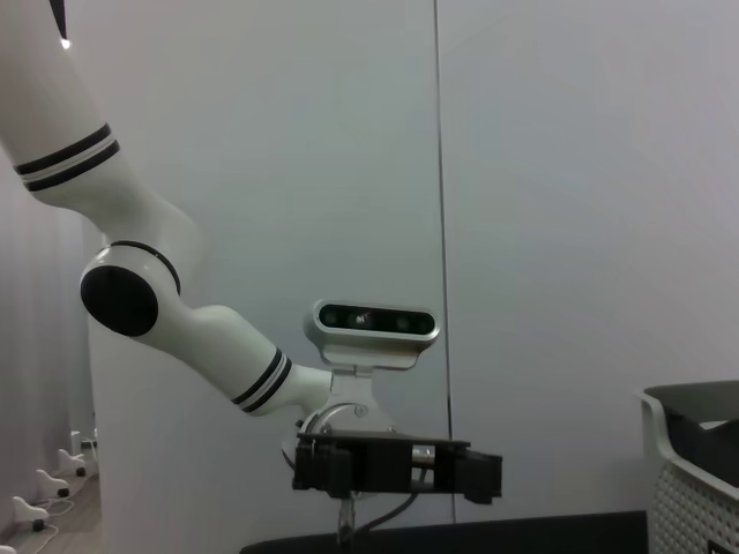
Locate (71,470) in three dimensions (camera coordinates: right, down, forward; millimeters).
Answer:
(-1383, 863, 3189)

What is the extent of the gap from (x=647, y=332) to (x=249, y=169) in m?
0.502

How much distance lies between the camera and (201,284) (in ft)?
2.535

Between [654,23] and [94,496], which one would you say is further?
[94,496]

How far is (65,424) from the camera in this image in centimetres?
326.7

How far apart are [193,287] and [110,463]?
8.53 inches

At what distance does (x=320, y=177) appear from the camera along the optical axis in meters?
0.786

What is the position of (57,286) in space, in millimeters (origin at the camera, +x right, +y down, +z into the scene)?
(-1465, 34, 3230)

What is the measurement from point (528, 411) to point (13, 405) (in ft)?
8.417

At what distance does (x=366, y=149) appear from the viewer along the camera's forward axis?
2.598 feet

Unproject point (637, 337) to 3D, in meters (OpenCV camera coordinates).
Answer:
(0.310, 0.069, 0.838)

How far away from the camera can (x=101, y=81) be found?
0.748m

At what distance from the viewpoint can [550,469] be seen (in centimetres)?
82.8

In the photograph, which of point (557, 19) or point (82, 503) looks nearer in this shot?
point (557, 19)

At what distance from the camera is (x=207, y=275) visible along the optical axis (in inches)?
30.43

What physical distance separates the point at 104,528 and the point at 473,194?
0.560m

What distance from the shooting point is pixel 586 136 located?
2.711ft

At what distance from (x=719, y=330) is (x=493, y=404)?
0.956 feet

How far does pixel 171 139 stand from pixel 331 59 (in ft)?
0.646

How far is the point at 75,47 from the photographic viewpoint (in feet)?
2.445
